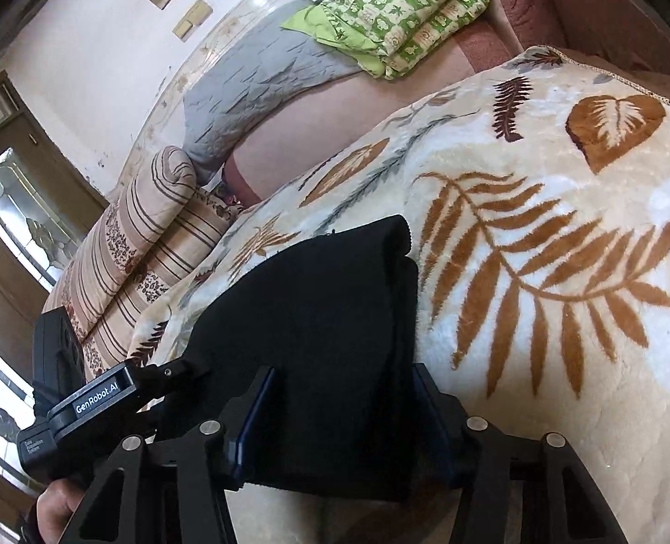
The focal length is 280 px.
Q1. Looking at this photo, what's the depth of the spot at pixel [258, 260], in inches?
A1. 13.2 inches

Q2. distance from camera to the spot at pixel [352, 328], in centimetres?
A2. 11.5 centimetres

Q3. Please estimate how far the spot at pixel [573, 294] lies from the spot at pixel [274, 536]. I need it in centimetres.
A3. 18.5 centimetres

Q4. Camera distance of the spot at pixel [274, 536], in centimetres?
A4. 9.7 centimetres

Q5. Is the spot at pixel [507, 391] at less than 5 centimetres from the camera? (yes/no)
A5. no

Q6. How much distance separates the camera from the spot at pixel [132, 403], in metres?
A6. 0.115 metres

